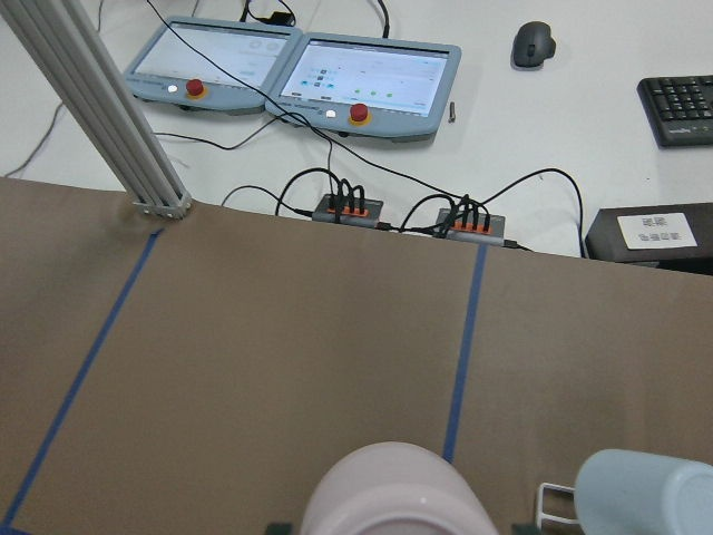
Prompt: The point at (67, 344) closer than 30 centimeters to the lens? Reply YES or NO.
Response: NO

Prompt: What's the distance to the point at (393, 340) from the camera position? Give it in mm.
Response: 549 millimeters

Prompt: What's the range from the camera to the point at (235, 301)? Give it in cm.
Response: 59.2 centimeters

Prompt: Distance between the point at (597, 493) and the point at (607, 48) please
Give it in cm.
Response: 82.9 centimeters

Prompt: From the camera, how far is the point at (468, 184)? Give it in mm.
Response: 784 millimeters

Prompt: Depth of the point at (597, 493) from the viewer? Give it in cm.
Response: 35.6 centimeters

